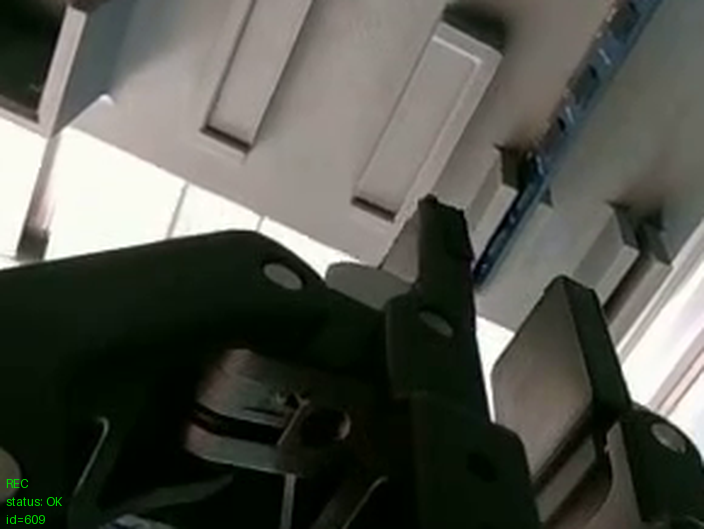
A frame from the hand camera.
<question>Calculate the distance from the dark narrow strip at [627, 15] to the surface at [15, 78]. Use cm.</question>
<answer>around 14.8 centimeters</answer>
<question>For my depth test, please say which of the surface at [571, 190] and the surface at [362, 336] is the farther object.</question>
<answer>the surface at [571, 190]</answer>
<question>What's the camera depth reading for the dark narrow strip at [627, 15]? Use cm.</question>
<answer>around 22.8 centimeters</answer>
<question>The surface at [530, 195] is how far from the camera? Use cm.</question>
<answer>around 24.6 centimeters</answer>
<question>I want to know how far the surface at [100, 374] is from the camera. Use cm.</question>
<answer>around 9.1 centimeters</answer>
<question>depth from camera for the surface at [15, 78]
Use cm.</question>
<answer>around 24.5 centimeters</answer>
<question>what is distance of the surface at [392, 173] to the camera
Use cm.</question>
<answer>around 26.0 centimeters</answer>
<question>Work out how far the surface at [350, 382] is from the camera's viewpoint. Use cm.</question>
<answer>around 11.1 centimeters</answer>
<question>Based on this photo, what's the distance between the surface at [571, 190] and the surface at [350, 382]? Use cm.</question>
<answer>around 16.9 centimeters</answer>
